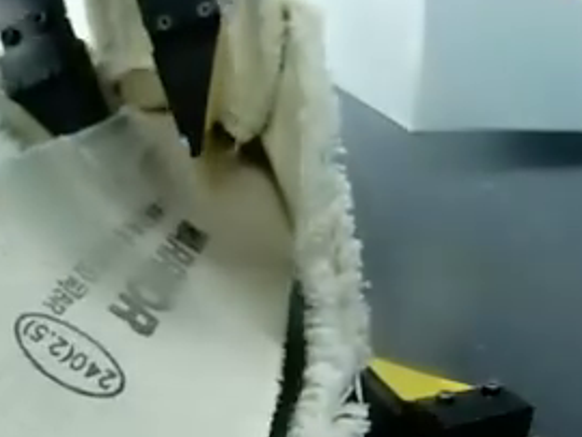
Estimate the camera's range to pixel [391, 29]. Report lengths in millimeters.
Roughly 357 mm.
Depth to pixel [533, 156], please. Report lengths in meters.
About 0.33 m.
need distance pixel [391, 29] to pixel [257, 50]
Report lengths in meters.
0.28 m
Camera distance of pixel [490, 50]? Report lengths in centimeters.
That's 35 cm.
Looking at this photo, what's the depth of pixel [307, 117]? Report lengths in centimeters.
It's roughly 10 cm from the lens.
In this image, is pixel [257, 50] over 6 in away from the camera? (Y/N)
N
